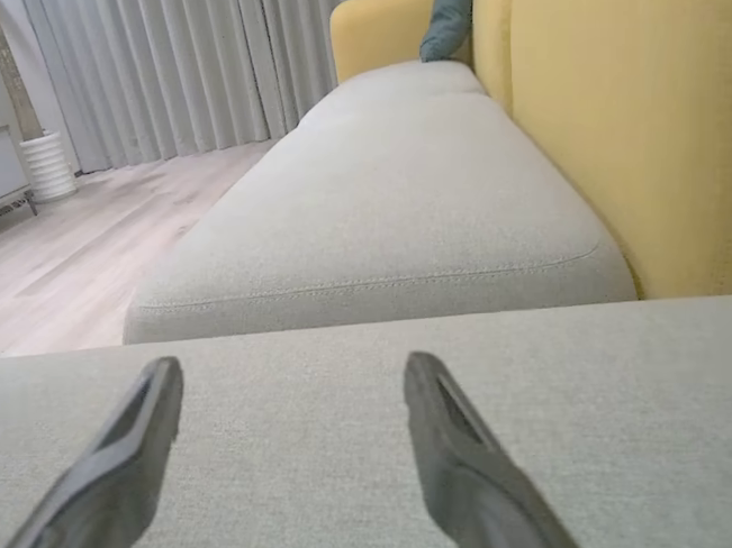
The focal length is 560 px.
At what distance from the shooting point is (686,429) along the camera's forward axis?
0.25m

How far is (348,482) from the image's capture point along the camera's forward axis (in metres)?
0.24

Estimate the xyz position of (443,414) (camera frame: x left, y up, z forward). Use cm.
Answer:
(-1.2, -2.3, 9.1)

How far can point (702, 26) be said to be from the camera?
0.46 meters

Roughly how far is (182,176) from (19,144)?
3.320 feet

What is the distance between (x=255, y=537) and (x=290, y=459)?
0.05 metres

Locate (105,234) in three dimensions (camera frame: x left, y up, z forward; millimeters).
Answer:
(1108, 176, 2259)

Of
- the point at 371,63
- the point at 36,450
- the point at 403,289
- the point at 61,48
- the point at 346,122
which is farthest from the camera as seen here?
the point at 61,48

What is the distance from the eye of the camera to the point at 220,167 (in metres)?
3.16

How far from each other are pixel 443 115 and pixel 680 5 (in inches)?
28.38

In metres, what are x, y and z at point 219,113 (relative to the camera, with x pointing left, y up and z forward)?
(0.986, 1.076, 3.742)

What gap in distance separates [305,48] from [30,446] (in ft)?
11.83

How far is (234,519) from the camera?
0.749ft

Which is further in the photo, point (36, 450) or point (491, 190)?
point (491, 190)

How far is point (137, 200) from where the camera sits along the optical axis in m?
2.75

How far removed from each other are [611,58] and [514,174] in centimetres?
15.8

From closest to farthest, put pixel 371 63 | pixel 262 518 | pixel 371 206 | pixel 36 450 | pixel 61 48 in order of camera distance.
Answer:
pixel 262 518 < pixel 36 450 < pixel 371 206 < pixel 371 63 < pixel 61 48

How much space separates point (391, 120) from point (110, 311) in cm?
90.7

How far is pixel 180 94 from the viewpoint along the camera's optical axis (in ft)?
12.17

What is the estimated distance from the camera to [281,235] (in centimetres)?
65.7

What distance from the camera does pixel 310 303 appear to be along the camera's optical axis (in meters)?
0.57

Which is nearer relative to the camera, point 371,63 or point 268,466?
point 268,466

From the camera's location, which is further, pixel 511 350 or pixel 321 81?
pixel 321 81
